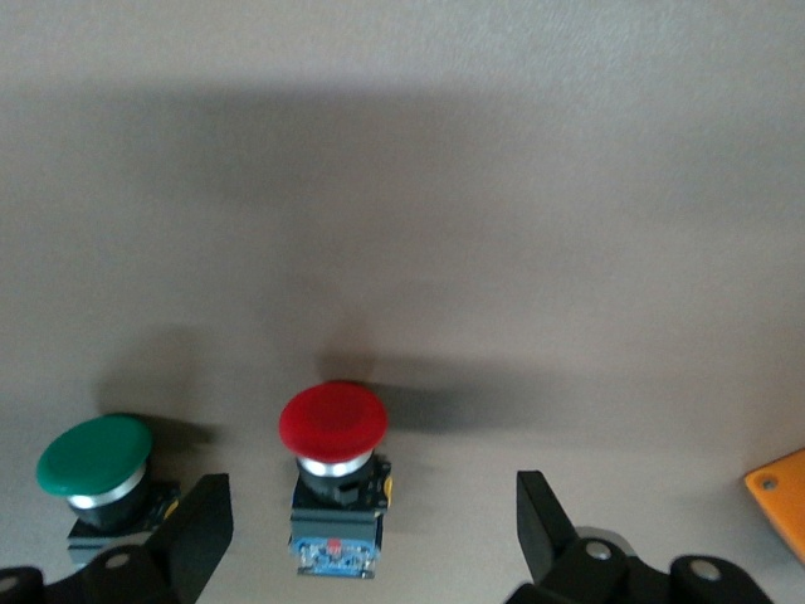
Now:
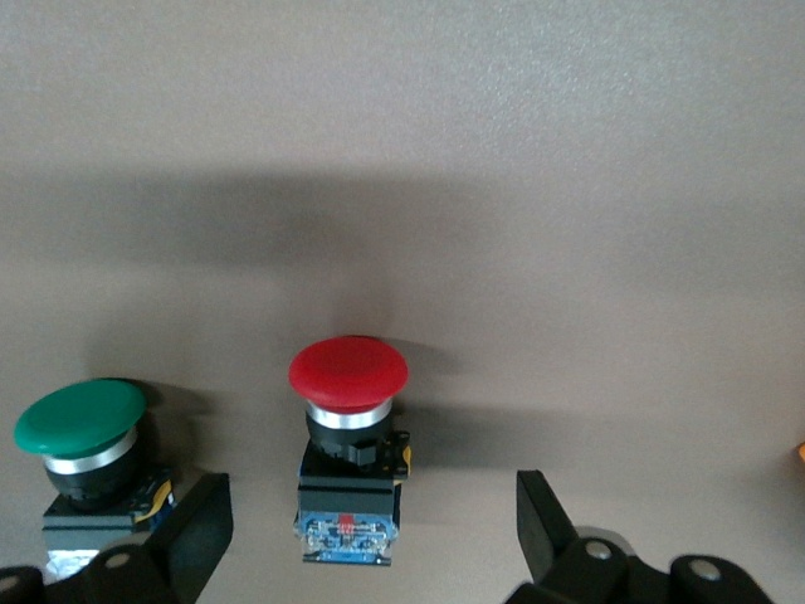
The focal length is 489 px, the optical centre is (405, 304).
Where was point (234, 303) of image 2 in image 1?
[228, 354]
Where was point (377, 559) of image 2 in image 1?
[362, 573]
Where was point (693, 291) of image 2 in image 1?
[655, 348]
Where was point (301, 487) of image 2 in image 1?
[293, 518]
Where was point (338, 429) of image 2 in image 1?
[324, 476]
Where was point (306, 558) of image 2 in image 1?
[300, 571]
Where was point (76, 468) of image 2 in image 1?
[94, 502]
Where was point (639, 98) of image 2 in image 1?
[608, 178]
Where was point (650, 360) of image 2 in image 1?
[613, 405]
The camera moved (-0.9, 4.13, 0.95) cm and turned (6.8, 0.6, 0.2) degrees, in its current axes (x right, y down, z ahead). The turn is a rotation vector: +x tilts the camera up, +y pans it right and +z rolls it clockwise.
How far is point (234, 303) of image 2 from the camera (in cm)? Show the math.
Same point in image 1: (228, 354)
Lens distortion: small
Without the rotation = (228, 354) rotated by (-6.8, -0.6, -0.2) degrees = (219, 415)
Disparity in y = 415 - 303 = 112 px
Pixels from centre = 415 - 304 = 111 px
Depth = (focal length · move down - pixels from centre · move ahead) / disparity = (489 · 4.13 - 111 · 0.95) / 112 = (2019.57 - 105.45) / 112 = 1914.12 / 112 = 17.1 cm
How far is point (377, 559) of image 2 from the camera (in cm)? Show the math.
Same point in image 1: (362, 573)
Lens distortion: small
Without the rotation = (362, 573) rotated by (-6.8, -0.6, -0.2) degrees = (354, 655)
Disparity in y = 655 - 559 = 96 px
Pixels from centre = 655 - 304 = 351 px
Depth = (focal length · move down - pixels from centre · move ahead) / disparity = (489 · 4.13 - 351 · 0.95) / 96 = (2019.57 - 333.45) / 96 = 1686.12 / 96 = 17.6 cm
